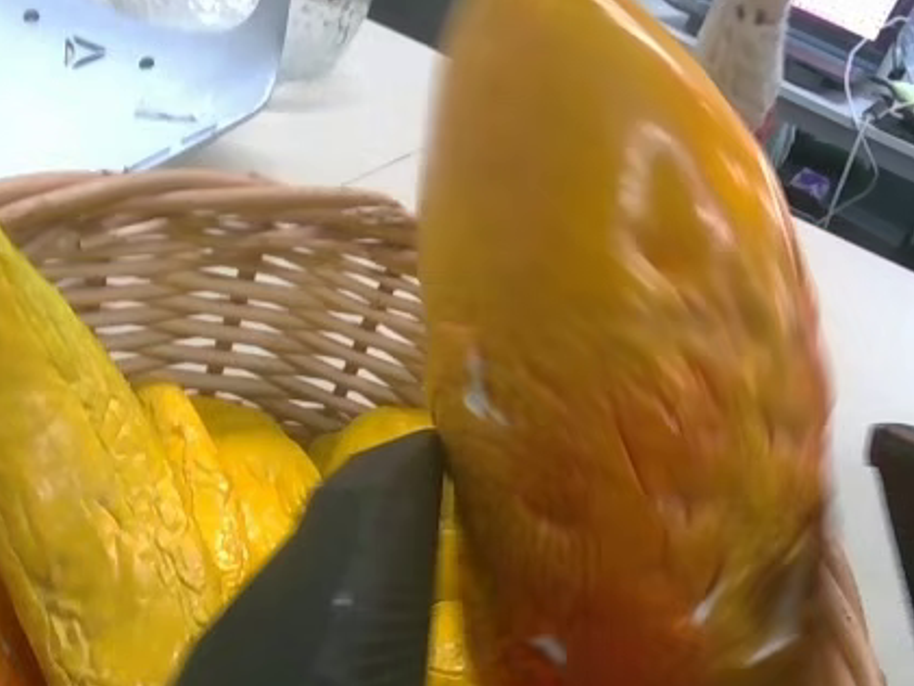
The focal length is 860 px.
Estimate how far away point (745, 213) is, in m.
0.083
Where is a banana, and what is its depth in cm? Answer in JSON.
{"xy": [35, 478], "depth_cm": 15.0}
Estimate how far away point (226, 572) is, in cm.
16.9
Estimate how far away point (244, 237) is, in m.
0.216
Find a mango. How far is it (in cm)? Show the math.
Position in the image: (624, 435)
Edge pixels: (449, 462), (832, 394)
Span in the image = sqrt((832 - 449)^2 + (462 - 394)^2) = 389 px
Real span: about 4.0 cm
Distance from the camera = focal length * real span / span in the image = 860 * 4.0 / 389 = 8.8 cm
